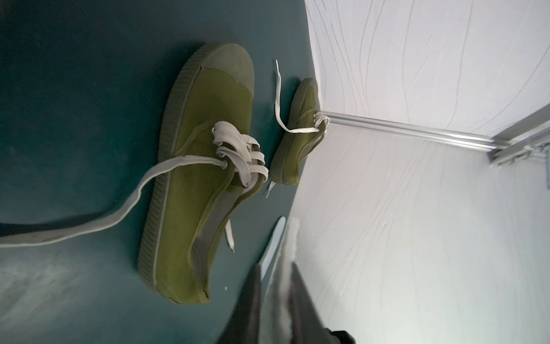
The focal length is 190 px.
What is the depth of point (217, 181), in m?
0.185
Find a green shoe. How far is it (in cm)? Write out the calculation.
Pixel: (308, 121)
Edge pixels: (297, 184), (303, 80)
Size in the image = √((303 - 297)² + (184 - 80)²) = 104 px
Physical size ≈ 22.8 cm
Depth = focal length × physical size / size in the image = 190 × 22.8 / 104 = 41.7 cm
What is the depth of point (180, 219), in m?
0.175
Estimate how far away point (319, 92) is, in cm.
65.1
